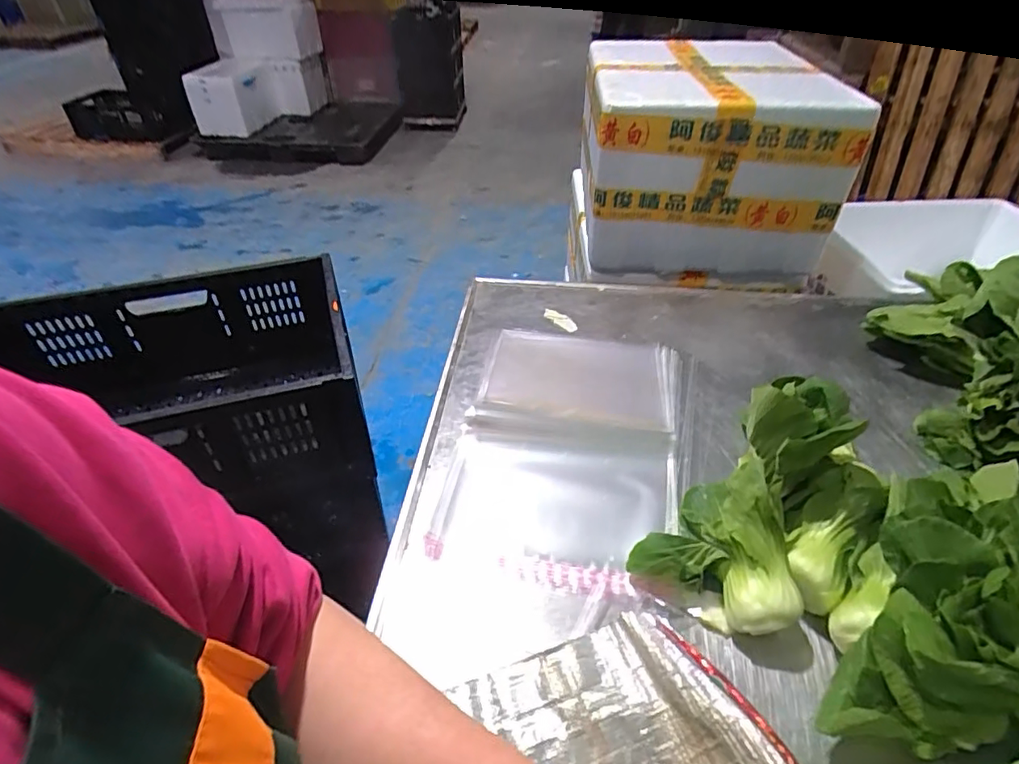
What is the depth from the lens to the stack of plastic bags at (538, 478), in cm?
65.6
